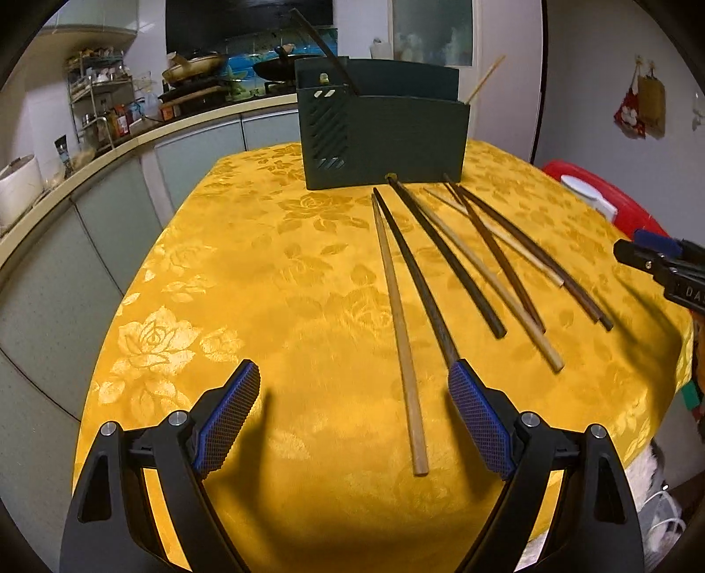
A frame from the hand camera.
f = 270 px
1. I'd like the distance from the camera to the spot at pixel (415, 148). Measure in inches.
11.5 inches.
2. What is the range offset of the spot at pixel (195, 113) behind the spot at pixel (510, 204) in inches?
18.8 inches.
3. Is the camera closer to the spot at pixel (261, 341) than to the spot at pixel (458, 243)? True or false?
True.
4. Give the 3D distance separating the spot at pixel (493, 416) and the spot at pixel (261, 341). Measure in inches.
5.1 inches.
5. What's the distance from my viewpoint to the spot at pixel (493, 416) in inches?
2.8 inches.
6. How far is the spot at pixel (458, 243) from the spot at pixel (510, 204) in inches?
5.8 inches.
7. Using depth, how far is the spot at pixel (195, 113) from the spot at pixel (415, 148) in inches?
39.4 inches.
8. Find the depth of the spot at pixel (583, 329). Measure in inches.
5.9 inches.
